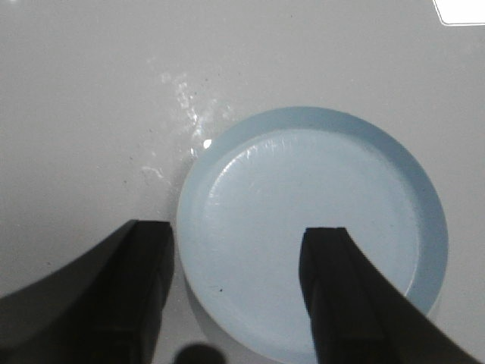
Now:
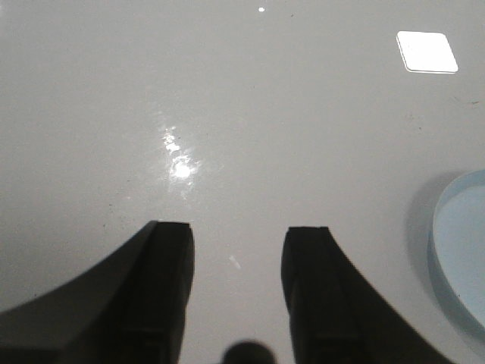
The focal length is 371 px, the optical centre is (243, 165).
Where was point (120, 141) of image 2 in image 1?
[137, 88]
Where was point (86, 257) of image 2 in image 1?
[107, 218]
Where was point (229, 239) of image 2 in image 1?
[272, 191]
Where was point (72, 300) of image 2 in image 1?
on the gripper
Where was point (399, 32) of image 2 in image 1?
out of view
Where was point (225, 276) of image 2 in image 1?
[271, 234]
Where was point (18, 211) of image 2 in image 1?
[28, 170]
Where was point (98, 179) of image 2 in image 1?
[115, 131]
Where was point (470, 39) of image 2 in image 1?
out of view
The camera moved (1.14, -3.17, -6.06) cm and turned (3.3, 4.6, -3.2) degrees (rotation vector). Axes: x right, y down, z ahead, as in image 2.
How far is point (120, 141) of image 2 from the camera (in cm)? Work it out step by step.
Match in image 1: (137, 88)
Lens distortion: small
Without the rotation = (137, 88) rotated by (-3.3, -4.6, 3.2) degrees = (109, 102)
Shift in y = 102 − 141 = -39 px
Pixels from centre = 102 − 165 = -63 px
Depth = (focal length × move down − pixels from centre × move ahead) / shift = (371 × (-3.17) − (-63) × (-6.06)) / (-39) = (-1176.07 − 381.78) / (-39) = -1557.85 / (-39) = 39.9 cm
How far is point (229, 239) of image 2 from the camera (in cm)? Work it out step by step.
Match in image 1: (272, 191)
Lens distortion: small
Without the rotation = (272, 191) rotated by (-3.3, -4.6, 3.2) degrees = (240, 213)
Shift in y = 213 − 239 = -26 px
Pixels from centre = 213 − 165 = 48 px
Depth = (focal length × move down − pixels from centre × move ahead) / shift = (371 × (-3.17) − 48 × (-6.06)) / (-26) = (-1176.07 − (-290.88)) / (-26) = -885.19 / (-26) = 34.0 cm
